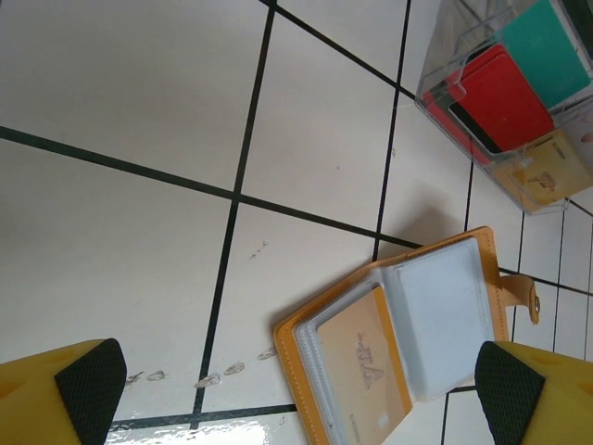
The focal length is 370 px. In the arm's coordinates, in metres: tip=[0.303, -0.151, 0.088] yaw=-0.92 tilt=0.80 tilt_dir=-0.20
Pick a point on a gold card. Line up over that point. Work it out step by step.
Gold card: pixel (365, 371)
Going straight down, the gripper lands at: (185, 308)
Error right in the picture ≈ 0.099 m
Error up in the picture ≈ -0.045 m
Picture right, in the arm's axes = (cos(yaw), sin(yaw)) = (cos(-0.92), sin(-0.92)) = (0.606, -0.796)
Picture up, in the arm's axes = (-sin(yaw), cos(yaw)) = (0.796, 0.606)
Move = error right · picture right + error up · picture up = 0.099 · (0.606, -0.796) + (-0.045) · (0.796, 0.606) = (0.024, -0.106) m
Goal = tip + move = (0.303, -0.151) + (0.024, -0.106) = (0.327, -0.257) m
Length of the move = √(0.024² + (-0.106)²) = 0.109 m
Lined up before moving (within 0.02 m)? 0.109 ≥ 0.02, so no
